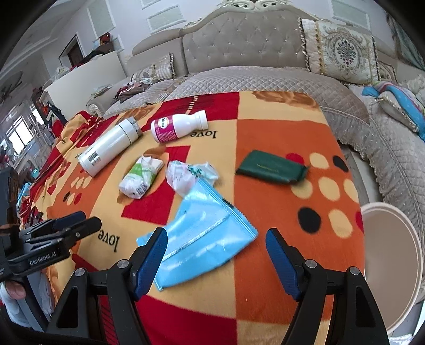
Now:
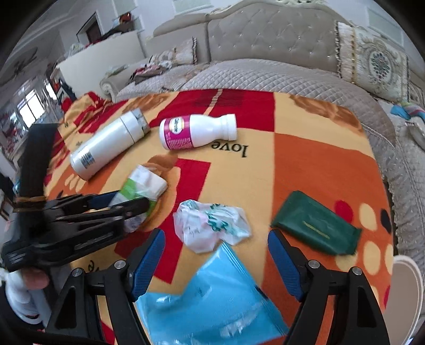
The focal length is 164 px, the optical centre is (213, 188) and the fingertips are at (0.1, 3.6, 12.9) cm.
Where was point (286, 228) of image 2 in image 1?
[245, 171]
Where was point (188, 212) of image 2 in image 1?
[175, 166]
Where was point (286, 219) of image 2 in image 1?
[245, 165]
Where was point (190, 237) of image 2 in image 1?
[177, 182]
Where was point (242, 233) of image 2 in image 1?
[213, 176]
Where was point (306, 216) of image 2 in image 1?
[259, 161]
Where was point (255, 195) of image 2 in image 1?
[223, 158]
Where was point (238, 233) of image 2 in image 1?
[210, 177]
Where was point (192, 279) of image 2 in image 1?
[180, 206]
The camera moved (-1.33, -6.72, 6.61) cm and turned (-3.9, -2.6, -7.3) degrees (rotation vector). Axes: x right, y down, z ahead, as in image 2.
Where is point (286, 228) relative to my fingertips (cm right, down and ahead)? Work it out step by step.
Match in image 1: (245, 171)
Lens distortion: small
With the camera's turn undone = (245, 171) rotated by (3.9, 2.6, 7.3) degrees = (256, 164)
Disparity in y = 164 - 228 = -64 px
Pixels from centre = 164 - 188 = -24 px
Depth = (focal length · move down - pixels from centre · move ahead) / disparity = (164 · (-6.72) - (-24) · 6.61) / (-64) = (-1102.08 - (-158.64)) / (-64) = -943.44 / (-64) = 14.7 cm
Right of the camera ≈ 7.2 cm
Down from the camera ≈ 3.9 cm
From the fingertips = (right, down, depth) - fingertips = (7.2, 3.9, 14.7) - (0.1, 3.6, 12.9) = (7.1, 0.3, 1.8) cm
Between the fingers? no
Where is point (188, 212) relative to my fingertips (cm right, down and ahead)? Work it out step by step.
Match in image 1: (175, 166)
Lens distortion: small
With the camera's turn undone = (175, 166) rotated by (3.9, 2.6, 7.3) degrees = (186, 151)
Disparity in y = 151 - 212 = -61 px
Pixels from centre = 151 - 188 = -37 px
Depth = (focal length · move down - pixels from centre · move ahead) / disparity = (164 · (-6.72) - (-37) · 6.61) / (-61) = (-1102.08 - (-244.57)) / (-61) = -857.51 / (-61) = 14.1 cm
Right of the camera = (x - centre x) · depth / focal length = (188 - 213) · 14.1 / 164 = -2.1 cm
Down from the camera = (y - centre y) · depth / focal length = (212 - 188) · 14.1 / 164 = 2.1 cm
From the fingertips = (right, down, depth) - fingertips = (-2.1, 2.1, 14.1) - (0.1, 3.6, 12.9) = (-2.2, -1.5, 1.2) cm
Between the fingers? maybe
